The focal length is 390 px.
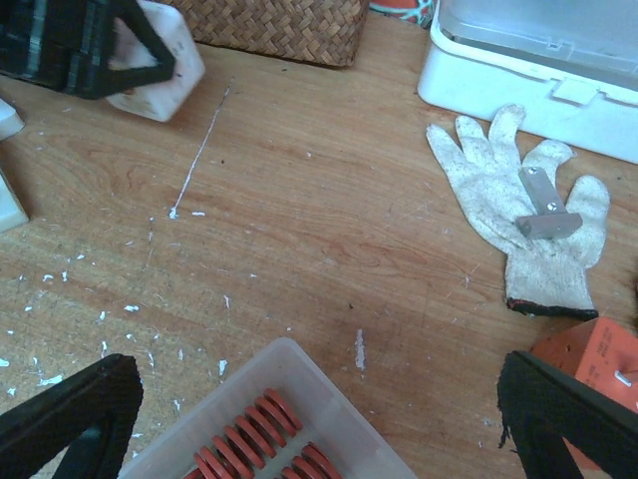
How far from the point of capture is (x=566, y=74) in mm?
327

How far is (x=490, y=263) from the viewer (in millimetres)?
309

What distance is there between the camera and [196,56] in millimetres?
295

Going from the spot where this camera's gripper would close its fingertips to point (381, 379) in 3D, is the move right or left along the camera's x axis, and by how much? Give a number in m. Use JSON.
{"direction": "right", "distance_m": 0.042}

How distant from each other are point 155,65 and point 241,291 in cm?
16.2

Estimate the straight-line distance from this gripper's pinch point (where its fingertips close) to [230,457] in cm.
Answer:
13.0

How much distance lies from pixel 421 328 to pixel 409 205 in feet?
0.354

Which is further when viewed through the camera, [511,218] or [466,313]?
[511,218]

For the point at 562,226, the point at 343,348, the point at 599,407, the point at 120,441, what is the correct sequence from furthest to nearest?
the point at 562,226
the point at 343,348
the point at 120,441
the point at 599,407

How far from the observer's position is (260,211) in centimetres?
30.8

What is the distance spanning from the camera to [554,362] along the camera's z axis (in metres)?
0.234

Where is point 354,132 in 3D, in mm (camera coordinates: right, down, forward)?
(37, -100, 367)

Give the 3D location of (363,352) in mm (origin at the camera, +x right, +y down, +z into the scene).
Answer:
(32, 77, 260)

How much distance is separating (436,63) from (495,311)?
0.230m

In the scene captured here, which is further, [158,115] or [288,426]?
[158,115]

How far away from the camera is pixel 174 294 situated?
26.5 cm

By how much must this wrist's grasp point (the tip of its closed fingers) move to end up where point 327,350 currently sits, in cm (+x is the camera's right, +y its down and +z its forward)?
(0.7, 4.2, 16.2)

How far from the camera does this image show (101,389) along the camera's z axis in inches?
3.14

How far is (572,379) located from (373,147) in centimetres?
30.6

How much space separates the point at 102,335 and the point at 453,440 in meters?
0.230

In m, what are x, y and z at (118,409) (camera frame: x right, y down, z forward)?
(-0.045, 0.039, 0.086)

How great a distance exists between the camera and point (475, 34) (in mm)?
329

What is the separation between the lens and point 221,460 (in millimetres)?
199

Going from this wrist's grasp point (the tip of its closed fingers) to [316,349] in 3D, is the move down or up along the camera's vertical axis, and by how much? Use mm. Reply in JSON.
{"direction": "down", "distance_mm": 41}

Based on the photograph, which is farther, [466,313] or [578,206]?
[578,206]

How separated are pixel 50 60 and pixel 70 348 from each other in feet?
0.545

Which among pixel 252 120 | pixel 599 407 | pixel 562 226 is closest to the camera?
pixel 599 407
